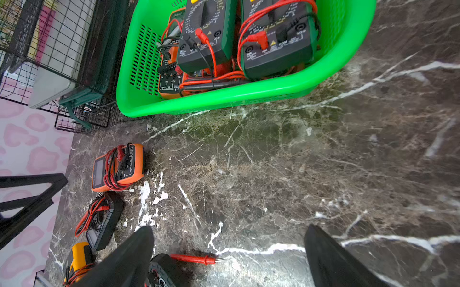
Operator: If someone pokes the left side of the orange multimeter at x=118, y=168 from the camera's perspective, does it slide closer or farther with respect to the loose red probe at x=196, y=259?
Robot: Closer.
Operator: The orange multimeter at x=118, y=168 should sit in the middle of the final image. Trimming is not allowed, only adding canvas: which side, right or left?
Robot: Left.
